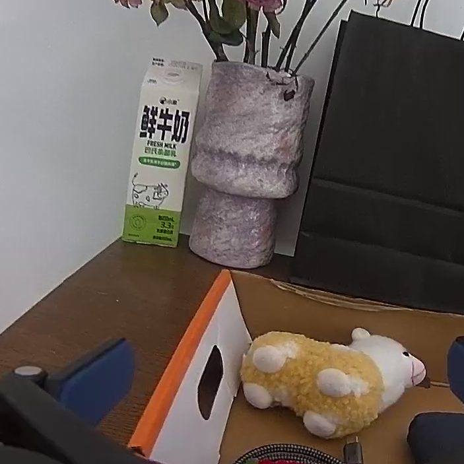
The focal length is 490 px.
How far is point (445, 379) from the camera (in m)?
0.410
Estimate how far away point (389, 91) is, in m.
0.546
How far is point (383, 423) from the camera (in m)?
0.349
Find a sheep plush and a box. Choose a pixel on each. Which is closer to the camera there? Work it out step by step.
Sheep plush: pixel (337, 387), depth ≈ 30.0 cm
Box: pixel (165, 115), depth ≈ 57.7 cm
Comparison: 30.0 < 57.7
Closer: sheep plush
